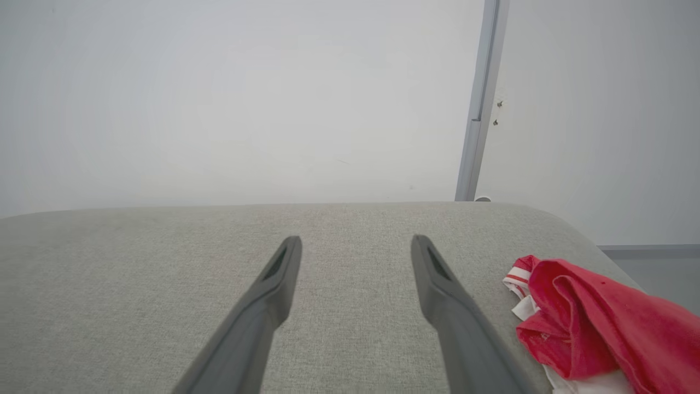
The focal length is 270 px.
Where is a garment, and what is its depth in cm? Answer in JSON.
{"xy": [601, 329], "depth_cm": 15.7}
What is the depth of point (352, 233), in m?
0.35
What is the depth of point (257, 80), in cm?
52.1
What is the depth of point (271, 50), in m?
0.50
